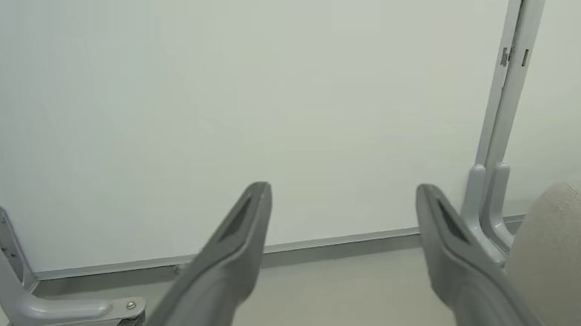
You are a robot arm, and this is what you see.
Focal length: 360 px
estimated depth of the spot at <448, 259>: 7 centimetres
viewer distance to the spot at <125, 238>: 75 centimetres
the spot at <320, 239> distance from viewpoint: 82 centimetres
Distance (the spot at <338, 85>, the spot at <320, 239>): 35 centimetres
